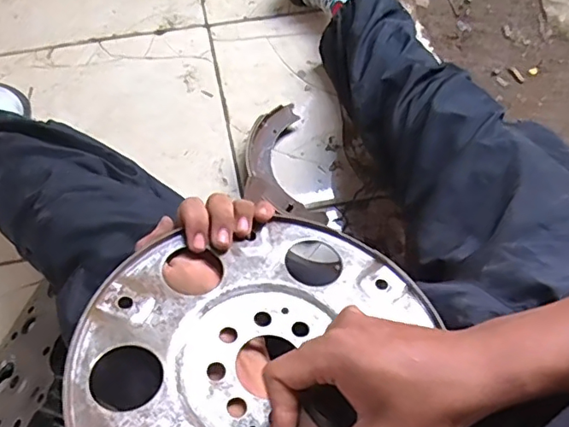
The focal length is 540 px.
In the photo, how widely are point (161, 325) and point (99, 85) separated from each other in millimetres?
655

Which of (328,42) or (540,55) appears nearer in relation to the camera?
(328,42)

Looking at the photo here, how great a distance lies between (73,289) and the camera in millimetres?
493

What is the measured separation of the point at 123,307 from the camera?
399mm

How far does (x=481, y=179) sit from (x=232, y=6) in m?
0.663

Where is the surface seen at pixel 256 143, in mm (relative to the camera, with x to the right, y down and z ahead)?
(-45, -113, 871)

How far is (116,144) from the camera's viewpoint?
2.910 ft

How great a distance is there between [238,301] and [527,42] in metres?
0.866

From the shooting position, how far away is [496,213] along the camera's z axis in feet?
1.706

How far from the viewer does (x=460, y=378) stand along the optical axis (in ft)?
0.974

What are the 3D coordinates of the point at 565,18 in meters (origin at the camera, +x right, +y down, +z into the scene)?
(0.536, -0.373, 1.037)

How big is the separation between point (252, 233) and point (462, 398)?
0.731 feet

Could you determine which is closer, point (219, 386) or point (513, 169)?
point (219, 386)

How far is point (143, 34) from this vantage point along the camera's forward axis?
98.4 centimetres

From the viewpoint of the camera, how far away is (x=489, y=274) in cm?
44.6

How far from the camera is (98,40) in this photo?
973mm

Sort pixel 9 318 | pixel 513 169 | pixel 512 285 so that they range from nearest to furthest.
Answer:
pixel 512 285, pixel 513 169, pixel 9 318

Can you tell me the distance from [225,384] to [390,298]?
14.9 centimetres

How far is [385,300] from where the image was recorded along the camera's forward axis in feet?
1.430

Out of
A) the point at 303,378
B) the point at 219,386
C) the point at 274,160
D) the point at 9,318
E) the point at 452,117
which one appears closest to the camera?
the point at 303,378

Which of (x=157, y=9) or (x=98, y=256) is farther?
(x=157, y=9)

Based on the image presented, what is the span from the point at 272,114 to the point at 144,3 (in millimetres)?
347

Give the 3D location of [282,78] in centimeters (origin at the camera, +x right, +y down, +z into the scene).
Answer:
(-0.4, -23.8, 95.6)
